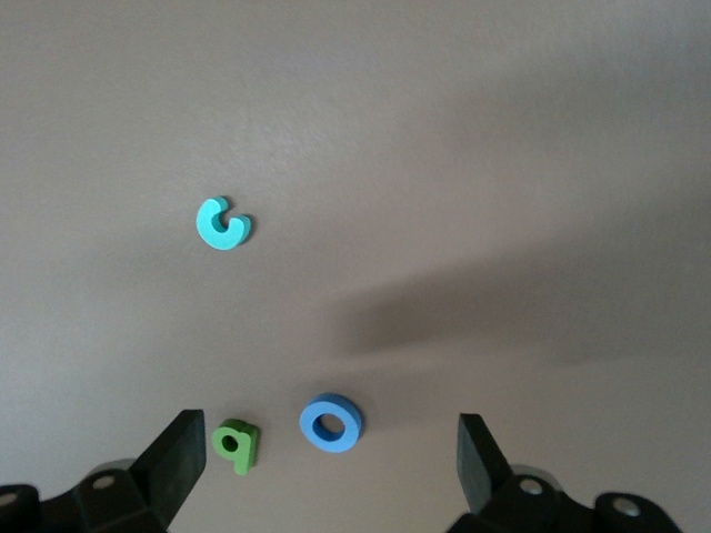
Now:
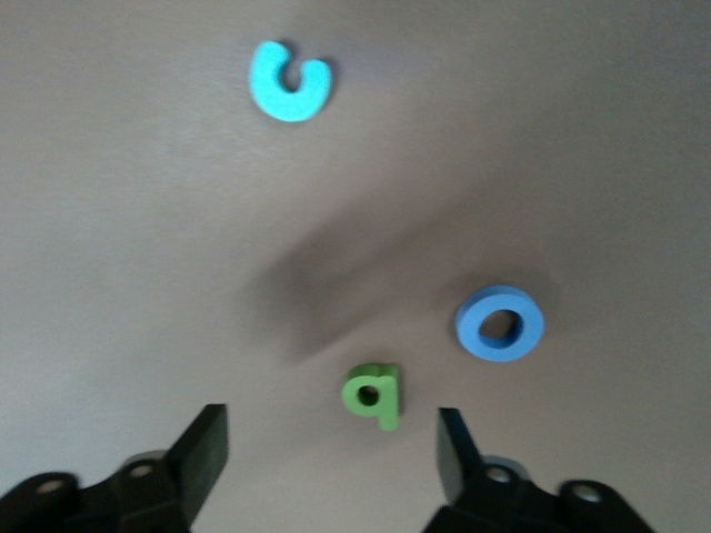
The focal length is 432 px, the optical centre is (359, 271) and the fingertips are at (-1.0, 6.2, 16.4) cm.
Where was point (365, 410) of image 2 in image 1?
[225, 453]
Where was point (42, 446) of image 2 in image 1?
out of view
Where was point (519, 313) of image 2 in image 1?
[342, 420]
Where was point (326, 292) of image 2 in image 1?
[217, 362]
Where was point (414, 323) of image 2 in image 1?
[275, 402]
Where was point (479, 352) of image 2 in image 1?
[311, 438]
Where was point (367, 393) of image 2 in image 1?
[230, 441]
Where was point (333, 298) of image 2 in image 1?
[222, 367]
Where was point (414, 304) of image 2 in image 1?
[277, 389]
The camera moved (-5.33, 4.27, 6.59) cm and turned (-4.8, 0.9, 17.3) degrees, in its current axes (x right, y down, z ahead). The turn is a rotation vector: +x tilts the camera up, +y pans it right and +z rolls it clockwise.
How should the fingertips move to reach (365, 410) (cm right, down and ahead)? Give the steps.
In image 1: (225, 453)
Lens distortion: small
Without the rotation = (225, 453) rotated by (4.8, -0.9, -17.3) degrees = (276, 444)
Shift in x = 276 - 365 = -89 px
Pixels from centre = 276 - 359 = -83 px
Depth = (focal length * move right - pixels from centre * move ahead) / shift = (432 * (-5.33) - (-83) * 6.59) / (-89) = (-2302.56 - (-546.97)) / (-89) = -1755.59 / (-89) = 19.7 cm
Right of the camera = (x - centre x) * depth / focal length = (365 - 359) * 19.7 / 432 = 0.3 cm
Down from the camera = (y - centre y) * depth / focal length = (410 - 271) * 19.7 / 432 = 6.3 cm
From the fingertips = (right, down, depth) - fingertips = (0.3, 6.3, 19.7) - (-1.0, 6.2, 16.4) = (1.3, 0.1, 3.3) cm
Between the fingers? no
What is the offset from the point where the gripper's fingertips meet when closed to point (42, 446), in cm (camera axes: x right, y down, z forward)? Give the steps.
In image 1: out of view, so can't triangulate
Estimated depth: about 22.9 cm
Right of the camera: about -17.0 cm
Down from the camera: about 9.4 cm
From the fingertips = (right, down, depth) - fingertips = (-17.0, 9.4, 22.9) - (-1.0, 6.2, 16.4) = (-16.0, 3.2, 6.5) cm
Between the fingers? no
